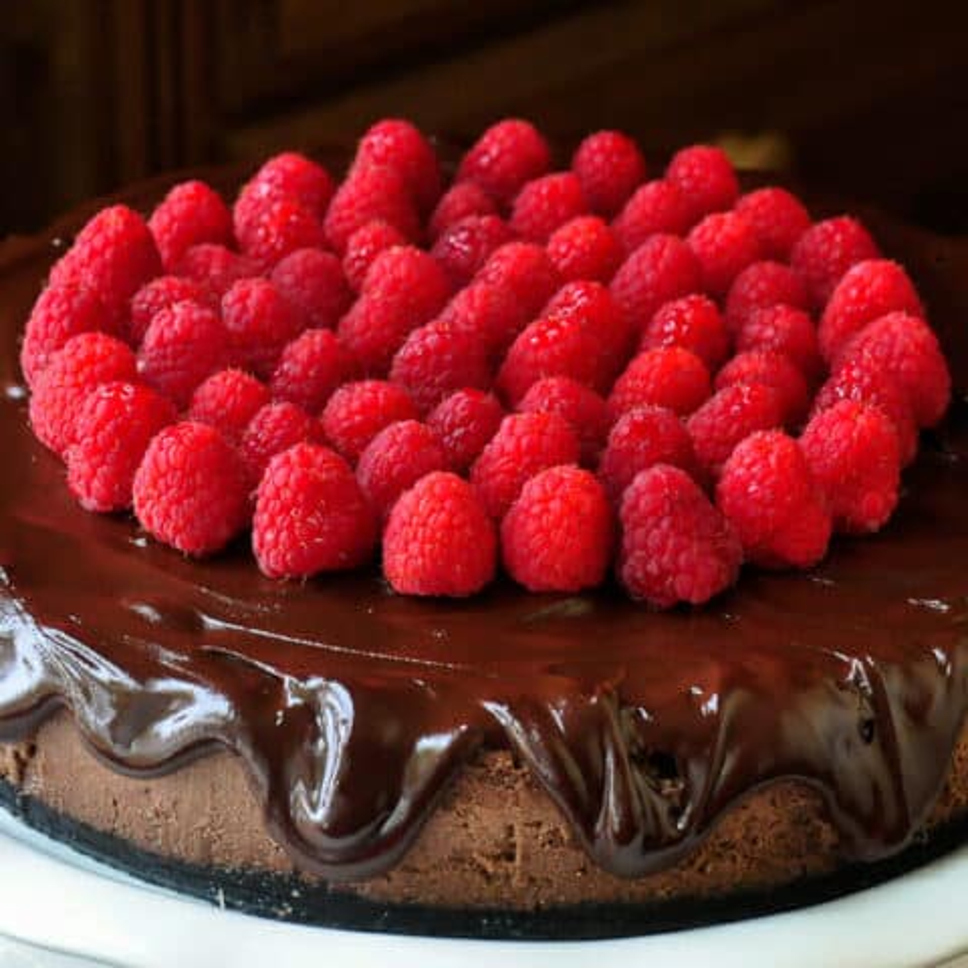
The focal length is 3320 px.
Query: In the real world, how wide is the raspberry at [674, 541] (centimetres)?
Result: 1.9 centimetres
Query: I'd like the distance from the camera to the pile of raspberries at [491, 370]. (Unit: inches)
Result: 23.7 inches
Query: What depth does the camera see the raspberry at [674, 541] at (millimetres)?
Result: 538 millimetres
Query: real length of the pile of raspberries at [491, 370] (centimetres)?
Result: 16.3 centimetres
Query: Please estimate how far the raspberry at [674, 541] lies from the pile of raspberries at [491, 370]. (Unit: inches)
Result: 3.0 inches
